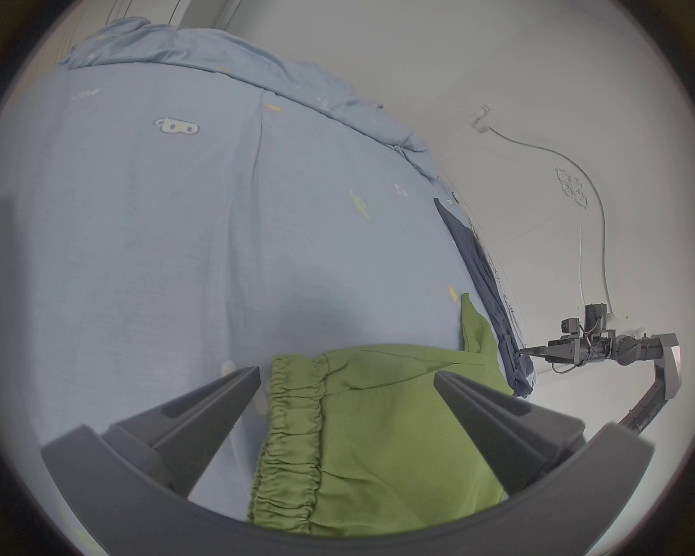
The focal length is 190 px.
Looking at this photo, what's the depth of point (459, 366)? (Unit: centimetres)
16.9
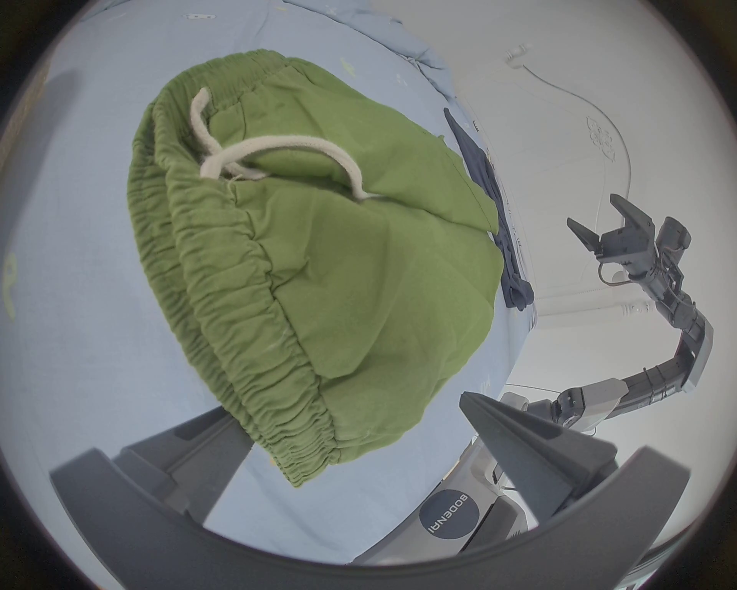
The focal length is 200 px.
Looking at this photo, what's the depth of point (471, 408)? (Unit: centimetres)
7.9
